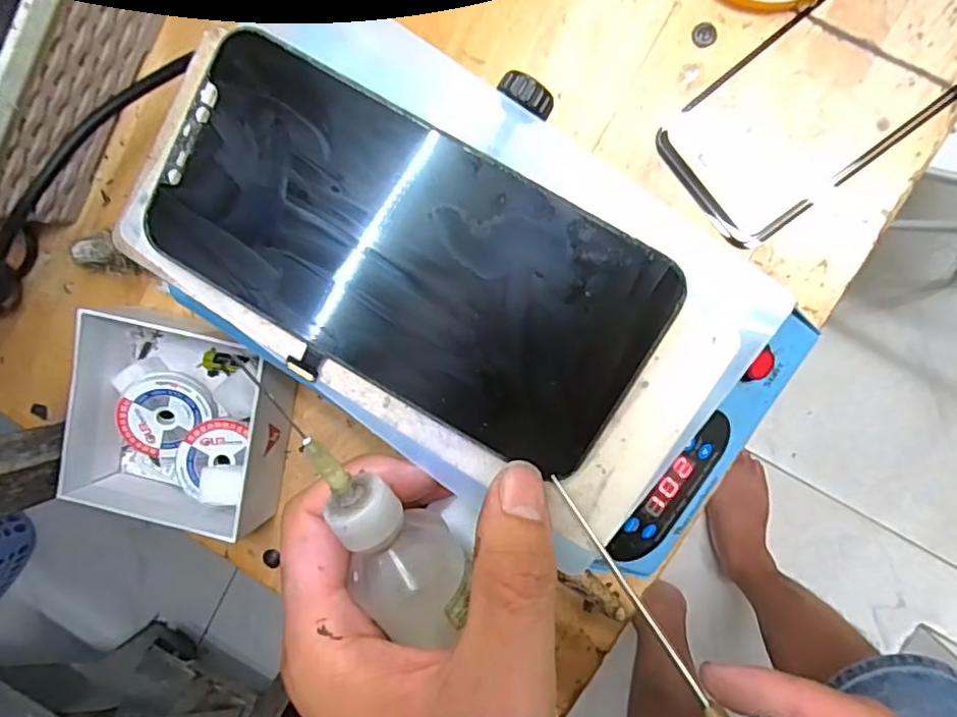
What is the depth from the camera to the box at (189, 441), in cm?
32.7
